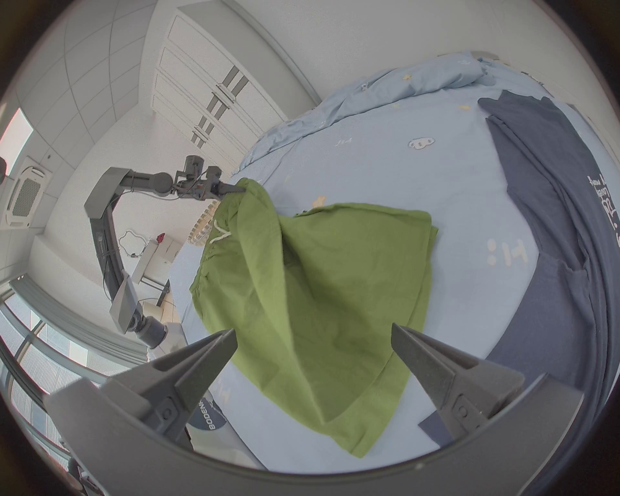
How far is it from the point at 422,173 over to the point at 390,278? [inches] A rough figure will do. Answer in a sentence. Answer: A string stretched from the point at 422,173 to the point at 390,278 would measure 7 in.
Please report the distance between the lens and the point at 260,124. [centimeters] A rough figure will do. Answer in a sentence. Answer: The point at 260,124 appears at a camera distance of 130 cm.
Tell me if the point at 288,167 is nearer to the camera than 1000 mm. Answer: Yes.
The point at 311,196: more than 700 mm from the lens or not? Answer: No.
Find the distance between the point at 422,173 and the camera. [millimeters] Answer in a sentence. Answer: In camera coordinates, the point at 422,173 has a depth of 216 mm.
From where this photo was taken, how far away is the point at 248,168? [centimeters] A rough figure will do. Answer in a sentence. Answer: In camera coordinates, the point at 248,168 has a depth of 103 cm.
